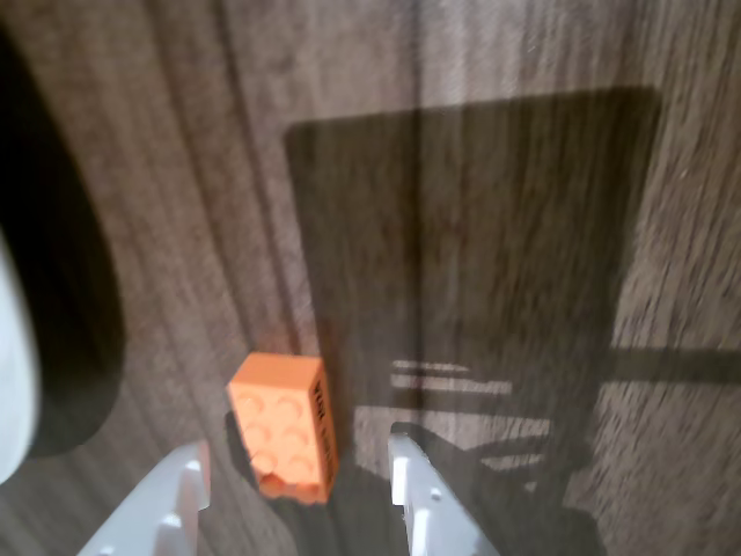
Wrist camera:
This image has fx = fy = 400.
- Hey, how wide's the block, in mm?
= 21
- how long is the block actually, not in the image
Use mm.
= 37
